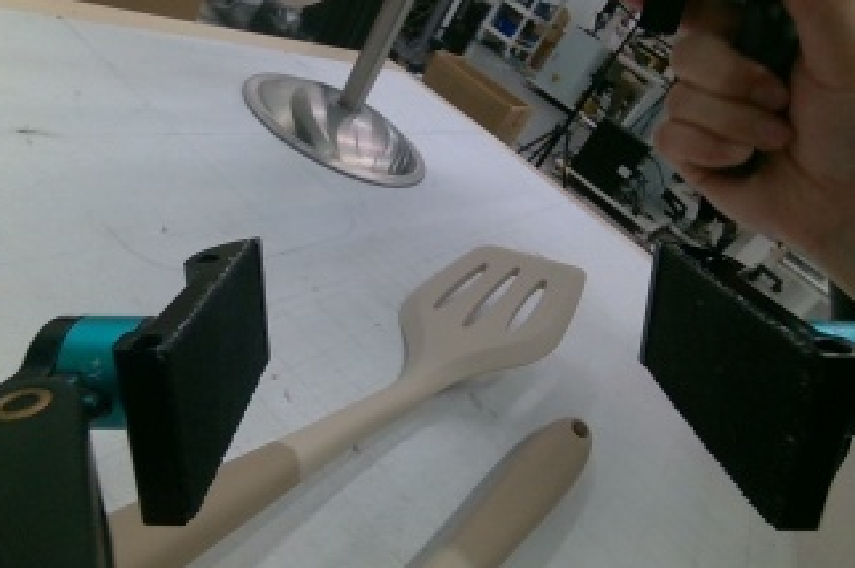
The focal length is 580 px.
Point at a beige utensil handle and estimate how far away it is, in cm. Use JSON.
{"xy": [548, 460], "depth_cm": 22.7}
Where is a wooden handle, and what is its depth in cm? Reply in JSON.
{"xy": [258, 476], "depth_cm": 16.3}
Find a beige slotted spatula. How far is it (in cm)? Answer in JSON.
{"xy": [489, 311], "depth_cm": 27.7}
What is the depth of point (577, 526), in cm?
23.1
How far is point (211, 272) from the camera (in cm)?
8.7
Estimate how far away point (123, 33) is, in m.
0.386
